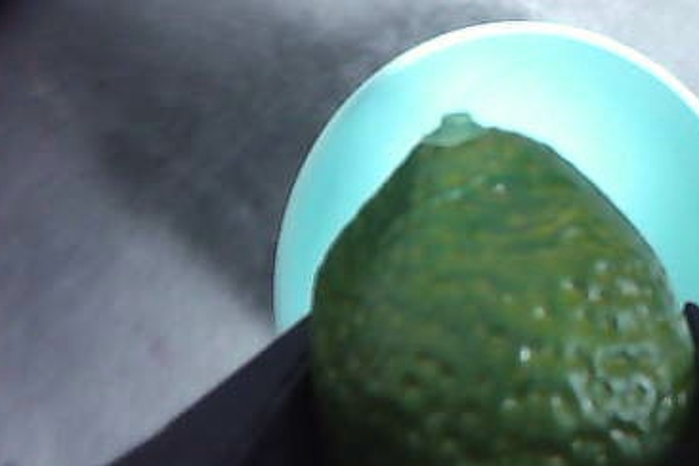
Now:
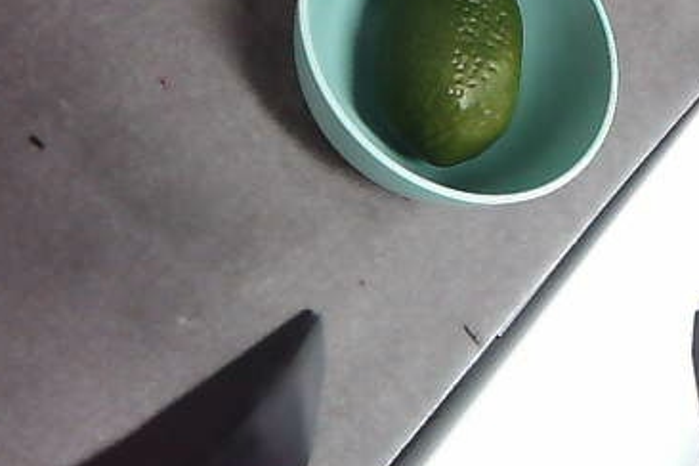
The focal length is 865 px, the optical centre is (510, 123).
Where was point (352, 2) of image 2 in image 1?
hidden
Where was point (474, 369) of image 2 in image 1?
out of view
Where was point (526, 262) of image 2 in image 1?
out of view
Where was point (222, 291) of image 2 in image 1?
out of view
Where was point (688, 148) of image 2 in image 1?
out of view
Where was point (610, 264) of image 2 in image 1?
out of view
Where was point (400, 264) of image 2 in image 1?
out of view
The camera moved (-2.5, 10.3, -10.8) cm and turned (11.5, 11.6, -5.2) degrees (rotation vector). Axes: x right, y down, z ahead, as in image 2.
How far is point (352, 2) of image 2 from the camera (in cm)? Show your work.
Match in image 1: hidden, so can't triangulate
Depth ≈ 32.6 cm
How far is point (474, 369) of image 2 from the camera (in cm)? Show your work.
Match in image 1: out of view, so can't triangulate
Depth ≈ 31.8 cm
